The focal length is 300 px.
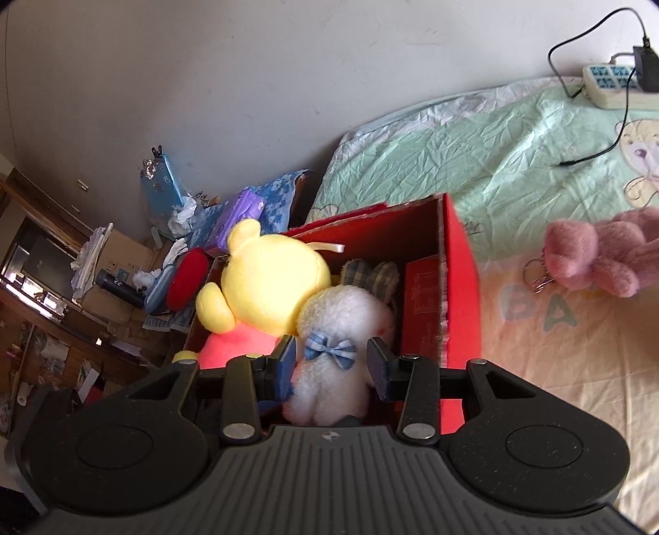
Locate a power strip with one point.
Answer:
(610, 82)

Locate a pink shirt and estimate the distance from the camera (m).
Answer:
(234, 344), 0.242 m

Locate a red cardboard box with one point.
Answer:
[457, 264]

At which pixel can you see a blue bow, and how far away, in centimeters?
(331, 349), 21.6 centimeters

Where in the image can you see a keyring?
[597, 255]

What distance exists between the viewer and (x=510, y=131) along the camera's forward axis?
36.2cm

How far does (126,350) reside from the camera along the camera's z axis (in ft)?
8.042

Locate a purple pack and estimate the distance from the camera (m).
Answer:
[243,210], 0.637 m

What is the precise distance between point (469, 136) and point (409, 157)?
105 millimetres

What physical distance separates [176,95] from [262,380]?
80.9 cm

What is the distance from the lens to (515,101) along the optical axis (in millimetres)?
375

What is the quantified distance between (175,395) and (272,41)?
61.9cm

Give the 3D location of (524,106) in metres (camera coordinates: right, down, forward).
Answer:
(0.298, -0.250, 0.361)

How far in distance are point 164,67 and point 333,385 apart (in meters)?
0.778

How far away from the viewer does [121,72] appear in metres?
0.564

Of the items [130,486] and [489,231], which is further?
[489,231]

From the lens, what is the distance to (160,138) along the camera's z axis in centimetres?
78.5

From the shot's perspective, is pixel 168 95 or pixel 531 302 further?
pixel 168 95

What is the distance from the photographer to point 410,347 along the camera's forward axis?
0.218m

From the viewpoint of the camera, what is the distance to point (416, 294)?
0.779 feet

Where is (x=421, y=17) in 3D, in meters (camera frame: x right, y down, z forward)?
(0.144, -0.403, 0.359)

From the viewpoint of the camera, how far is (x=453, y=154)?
411mm

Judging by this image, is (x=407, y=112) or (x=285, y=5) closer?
(x=285, y=5)
